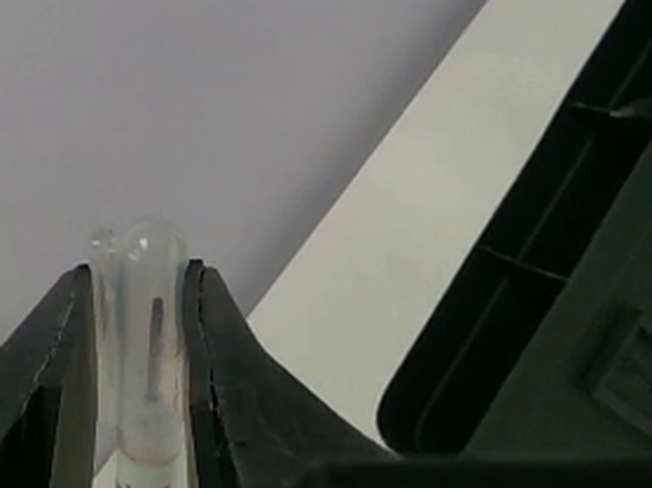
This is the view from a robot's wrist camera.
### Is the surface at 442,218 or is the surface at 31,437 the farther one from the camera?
the surface at 442,218

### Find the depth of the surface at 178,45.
58.0 centimeters

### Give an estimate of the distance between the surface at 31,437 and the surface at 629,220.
29.6 centimeters

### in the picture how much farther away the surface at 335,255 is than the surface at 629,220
26.7 centimeters

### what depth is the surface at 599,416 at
36.6 centimeters

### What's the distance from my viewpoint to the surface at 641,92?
39.8 centimeters

